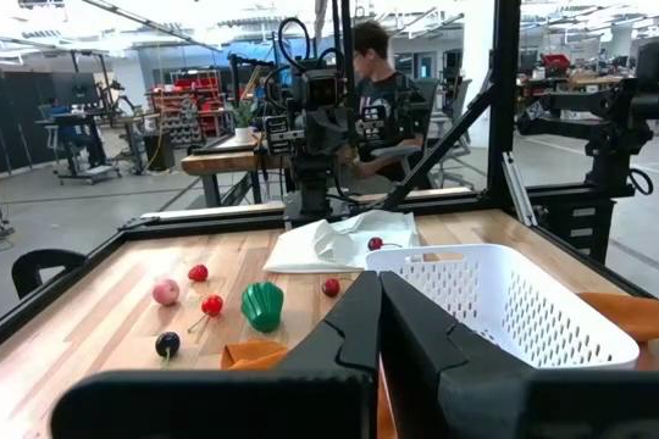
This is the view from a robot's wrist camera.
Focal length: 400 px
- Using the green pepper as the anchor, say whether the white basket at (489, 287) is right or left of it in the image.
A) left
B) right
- B) right
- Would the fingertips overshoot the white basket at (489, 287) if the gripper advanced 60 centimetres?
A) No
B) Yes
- B) Yes
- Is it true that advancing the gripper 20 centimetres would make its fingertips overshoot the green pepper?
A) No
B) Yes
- A) No
